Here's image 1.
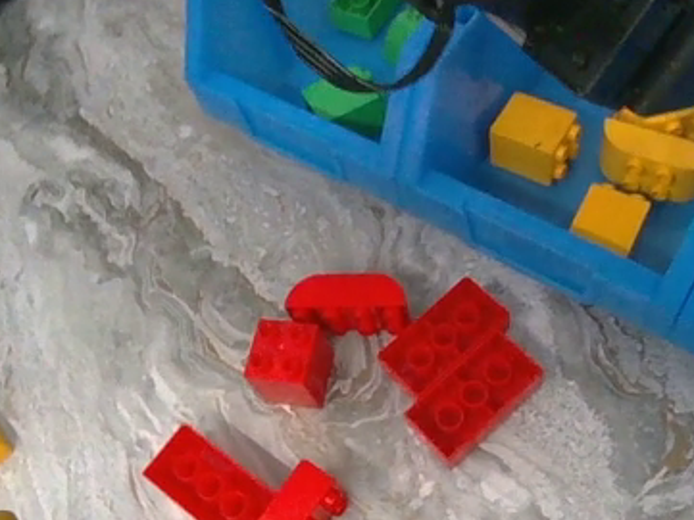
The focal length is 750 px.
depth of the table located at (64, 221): 49 cm
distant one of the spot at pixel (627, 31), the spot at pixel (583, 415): The spot at pixel (583, 415)
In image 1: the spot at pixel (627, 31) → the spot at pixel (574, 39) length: 2 cm
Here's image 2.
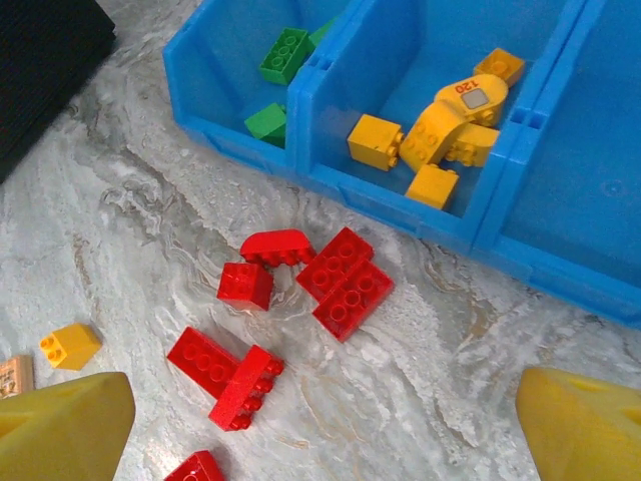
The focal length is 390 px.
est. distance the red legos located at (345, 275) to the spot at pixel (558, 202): 19 cm
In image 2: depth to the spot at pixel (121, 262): 41 cm
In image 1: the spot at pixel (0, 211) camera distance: 50 cm
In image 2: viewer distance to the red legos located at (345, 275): 32 cm
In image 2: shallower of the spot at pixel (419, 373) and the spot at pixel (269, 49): The spot at pixel (419, 373)
